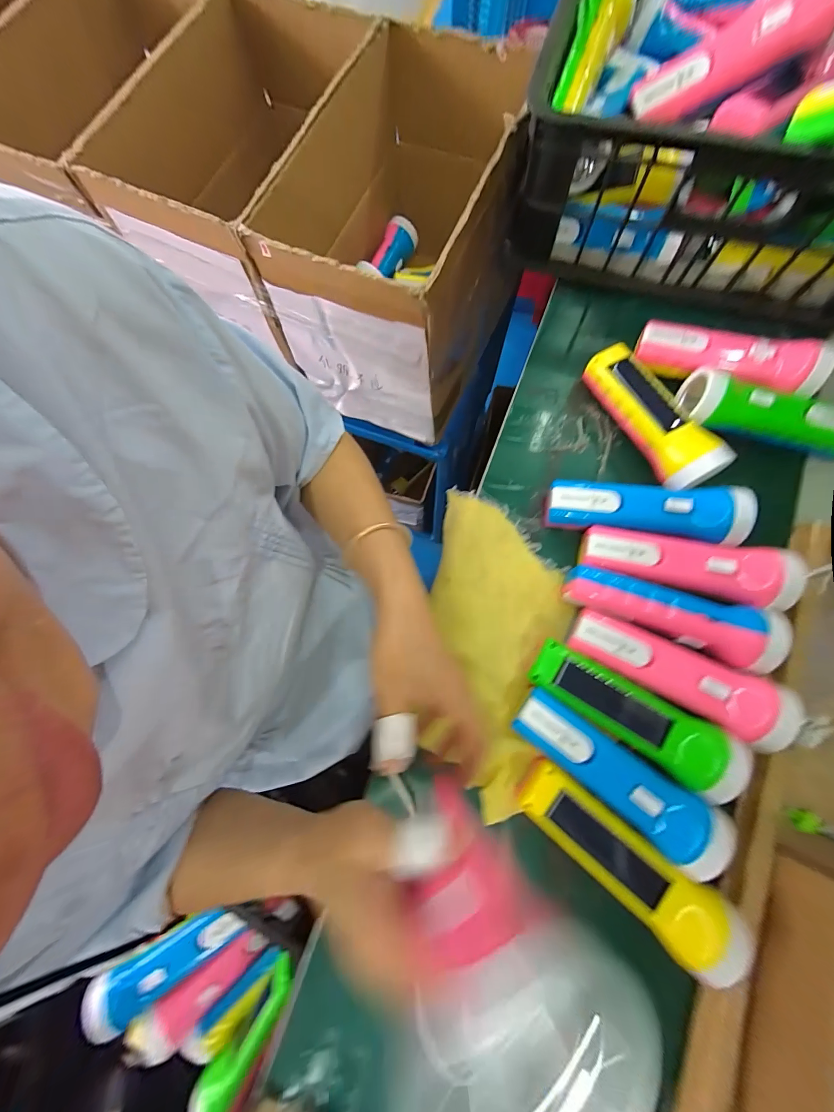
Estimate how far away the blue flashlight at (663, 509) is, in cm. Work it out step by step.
Edge pixels: (545, 497), (757, 519)
True span ≈ 20.0 cm
Span in the image = √((757 − 545)² + (519 − 497)²) = 213 px
Focal length ≈ 360 px
Distance = focal length × true span / span in the image = 360 × 20.0 / 213 = 33.8 cm
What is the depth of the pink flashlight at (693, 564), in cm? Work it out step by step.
Edge pixels: (578, 555), (807, 583)
True span ≈ 20.7 cm
Span in the image = √((807 − 578)² + (583 − 555)²) = 231 px
Distance = focal length × true span / span in the image = 360 × 20.7 / 231 = 32.3 cm
